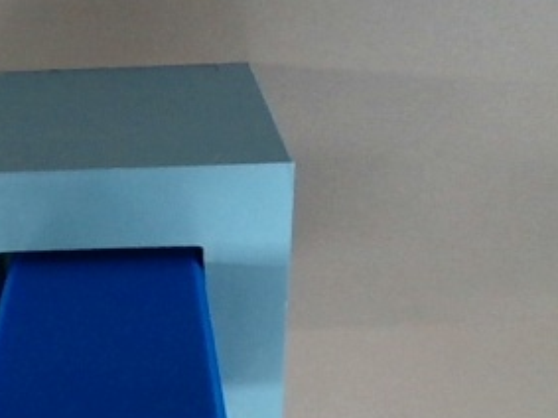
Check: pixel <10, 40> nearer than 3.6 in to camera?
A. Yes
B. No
B. No
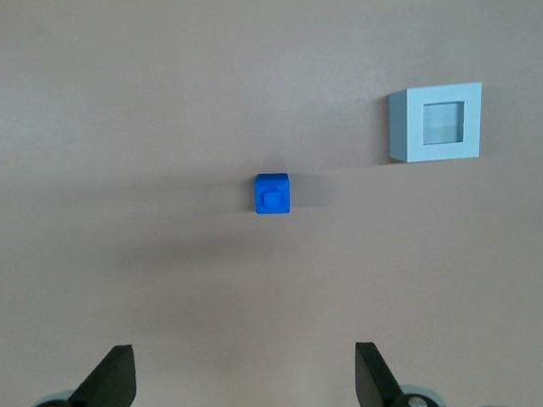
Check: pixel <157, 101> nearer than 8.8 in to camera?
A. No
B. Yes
A. No
